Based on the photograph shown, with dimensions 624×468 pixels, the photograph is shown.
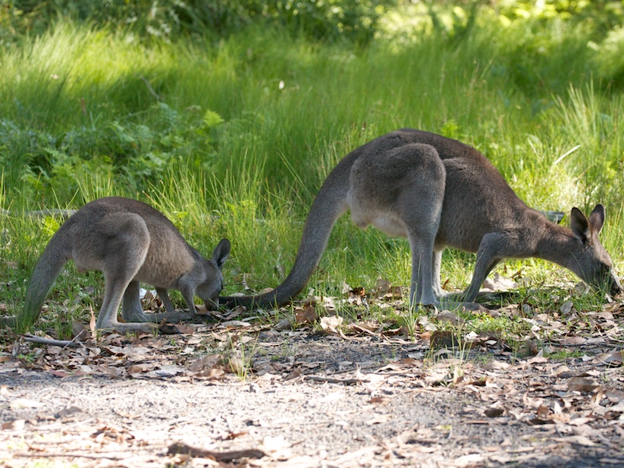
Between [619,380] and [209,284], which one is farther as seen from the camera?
[209,284]

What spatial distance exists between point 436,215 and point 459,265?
110 inches

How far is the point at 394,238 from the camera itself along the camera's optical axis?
48.8 feet

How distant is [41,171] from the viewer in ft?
54.7

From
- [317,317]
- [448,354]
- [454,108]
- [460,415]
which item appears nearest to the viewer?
[460,415]

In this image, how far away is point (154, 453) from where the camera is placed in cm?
637

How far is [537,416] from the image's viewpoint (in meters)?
6.94

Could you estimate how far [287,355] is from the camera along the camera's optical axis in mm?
9461

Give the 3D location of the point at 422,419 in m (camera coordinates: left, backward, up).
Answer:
(-0.48, -6.99, -0.80)

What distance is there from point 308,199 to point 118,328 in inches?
222

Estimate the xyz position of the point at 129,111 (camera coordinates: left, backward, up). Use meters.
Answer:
(2.34, -20.61, 1.56)

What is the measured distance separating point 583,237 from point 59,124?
880cm

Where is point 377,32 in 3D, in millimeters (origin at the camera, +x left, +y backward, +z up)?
(-1168, -28826, 3600)

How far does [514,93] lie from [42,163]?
328 inches

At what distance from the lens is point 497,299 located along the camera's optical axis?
11958mm

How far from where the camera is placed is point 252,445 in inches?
256

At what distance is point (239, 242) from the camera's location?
1368 cm

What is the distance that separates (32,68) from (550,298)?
10.1 m

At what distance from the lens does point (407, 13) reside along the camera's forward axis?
1258 inches

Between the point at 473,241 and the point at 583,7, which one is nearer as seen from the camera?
the point at 473,241

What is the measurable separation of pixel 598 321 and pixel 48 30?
13.3 metres

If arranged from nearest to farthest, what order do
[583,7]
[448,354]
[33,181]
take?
[448,354]
[33,181]
[583,7]

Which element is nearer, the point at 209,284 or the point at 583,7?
the point at 209,284
